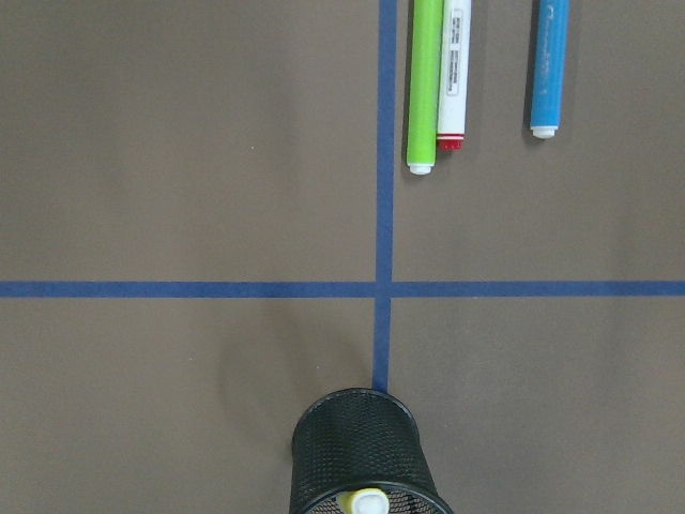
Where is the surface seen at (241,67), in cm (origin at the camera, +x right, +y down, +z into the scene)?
(-5.6, -10.6, 27.5)

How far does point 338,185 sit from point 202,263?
3.66 inches

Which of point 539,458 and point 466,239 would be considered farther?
point 539,458

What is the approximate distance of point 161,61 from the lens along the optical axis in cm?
27.2

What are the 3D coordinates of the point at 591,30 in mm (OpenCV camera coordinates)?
(142, -130, 282)

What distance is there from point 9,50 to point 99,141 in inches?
2.56

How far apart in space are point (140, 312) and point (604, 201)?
288 mm

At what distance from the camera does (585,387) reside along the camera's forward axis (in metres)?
0.33

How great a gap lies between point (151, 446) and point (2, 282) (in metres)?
0.13

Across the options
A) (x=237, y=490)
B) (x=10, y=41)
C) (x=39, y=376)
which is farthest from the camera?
(x=237, y=490)

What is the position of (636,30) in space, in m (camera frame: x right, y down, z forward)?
(0.169, -0.131, 0.283)

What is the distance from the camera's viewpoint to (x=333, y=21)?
0.27m

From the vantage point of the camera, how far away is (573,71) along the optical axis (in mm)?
286

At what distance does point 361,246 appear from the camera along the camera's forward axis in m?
0.30

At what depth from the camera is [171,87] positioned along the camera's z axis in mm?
275

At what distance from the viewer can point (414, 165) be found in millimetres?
281

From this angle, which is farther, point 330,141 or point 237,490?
point 237,490

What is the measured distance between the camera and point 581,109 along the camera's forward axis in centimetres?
29.0

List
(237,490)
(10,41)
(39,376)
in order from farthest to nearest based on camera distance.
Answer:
(237,490) → (39,376) → (10,41)

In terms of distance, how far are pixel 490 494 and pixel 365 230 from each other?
20.1 cm

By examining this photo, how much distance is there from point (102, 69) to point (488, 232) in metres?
0.24

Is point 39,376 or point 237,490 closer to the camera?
point 39,376

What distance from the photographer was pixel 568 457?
0.34 m
